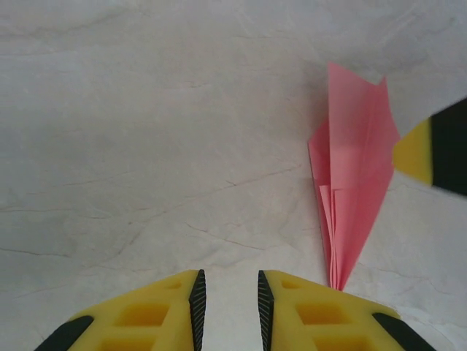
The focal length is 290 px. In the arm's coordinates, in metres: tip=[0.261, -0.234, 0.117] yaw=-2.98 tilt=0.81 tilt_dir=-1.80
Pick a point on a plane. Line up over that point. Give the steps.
Plane: at (357, 190)
Where the gripper would land: (172, 273)
Error right in the image ≈ 0.150 m
Error up in the image ≈ 0.064 m
Image right, in the arm's axes = (cos(yaw), sin(yaw)) = (cos(-2.98), sin(-2.98)) = (-0.987, -0.161)
Image up, in the arm's axes = (-sin(yaw), cos(yaw)) = (0.161, -0.987)
Move = error right · image right + error up · image up = 0.150 · (-0.987, -0.161) + 0.064 · (0.161, -0.987) = (-0.138, -0.087) m
New position = tip + move = (0.261, -0.234) + (-0.138, -0.087) = (0.123, -0.321) m
Length of the move = √((-0.138)² + (-0.087)²) = 0.163 m
Lined up already (within 0.02 m)? 0.163 ≥ 0.02, so no
